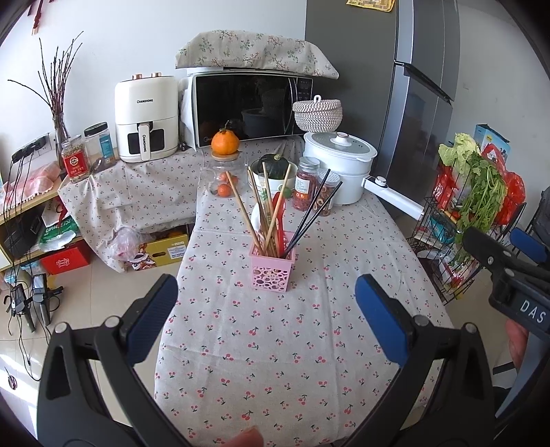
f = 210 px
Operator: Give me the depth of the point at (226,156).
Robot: It's about 0.578 m away.
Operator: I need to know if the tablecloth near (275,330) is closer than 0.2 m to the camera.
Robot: Nope.
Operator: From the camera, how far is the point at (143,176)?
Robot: 0.622 m from the camera.
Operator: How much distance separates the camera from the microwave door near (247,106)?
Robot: The microwave door near (247,106) sits about 0.643 m away.
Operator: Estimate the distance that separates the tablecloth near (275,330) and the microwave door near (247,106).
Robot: 0.651 m or so.
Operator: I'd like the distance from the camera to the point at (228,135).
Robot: I'd estimate 0.550 m.
